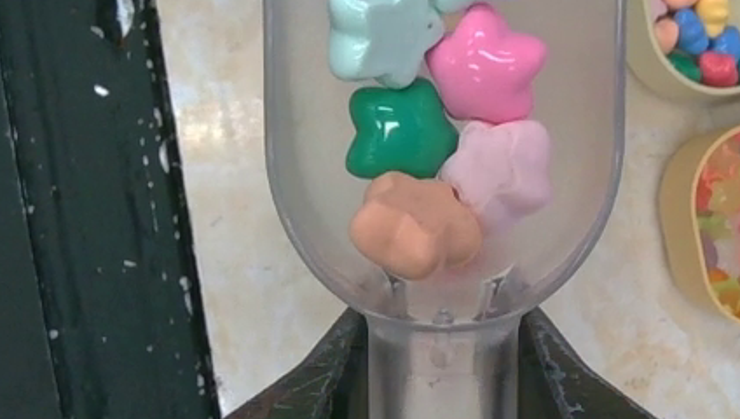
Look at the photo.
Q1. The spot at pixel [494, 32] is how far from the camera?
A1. roughly 11.9 cm

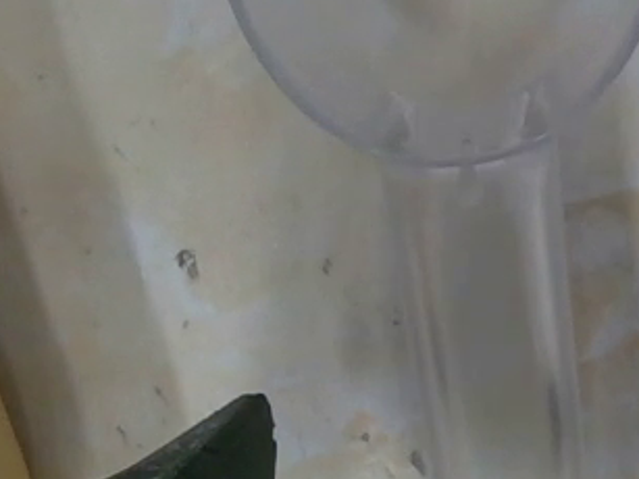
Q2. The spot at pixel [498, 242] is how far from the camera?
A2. roughly 16.1 cm

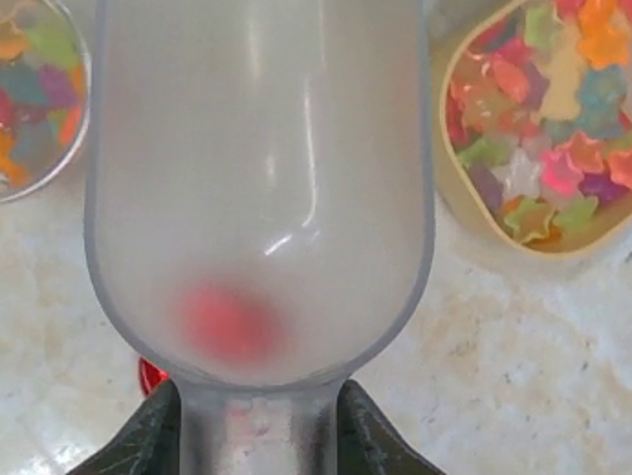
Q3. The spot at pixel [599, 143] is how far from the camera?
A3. roughly 35.2 cm

